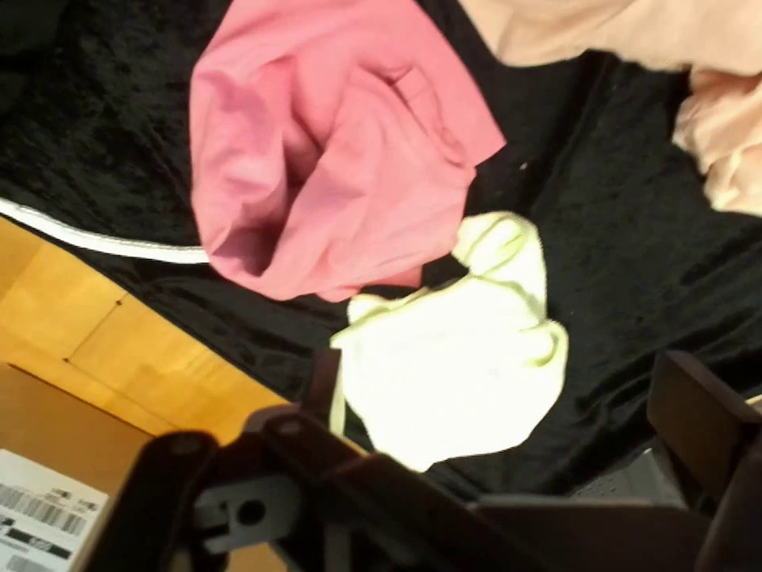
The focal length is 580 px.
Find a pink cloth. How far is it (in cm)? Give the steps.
Location: (343, 128)
Edges: (191, 150), (497, 150)
Apparent span = 497 - 191 = 306 px
Physical span ~ 19.9 cm
Depth = focal length * physical span / apparent span = 580 * 19.9 / 306 = 37.7 cm
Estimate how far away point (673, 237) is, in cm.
43.0
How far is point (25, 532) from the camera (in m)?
0.480
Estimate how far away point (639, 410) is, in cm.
51.8
